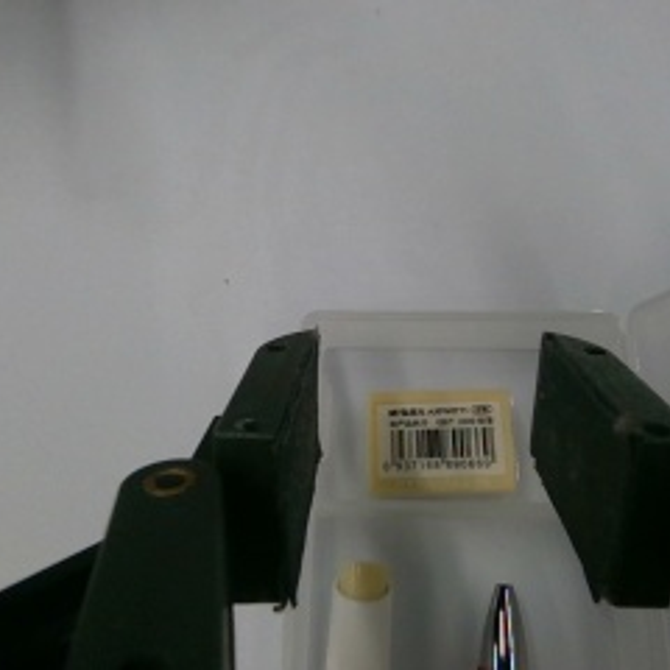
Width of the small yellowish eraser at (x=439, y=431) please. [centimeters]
2.2 centimeters
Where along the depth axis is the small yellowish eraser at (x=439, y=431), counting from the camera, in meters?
0.133 meters
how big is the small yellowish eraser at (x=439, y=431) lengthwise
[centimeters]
3.1 centimeters
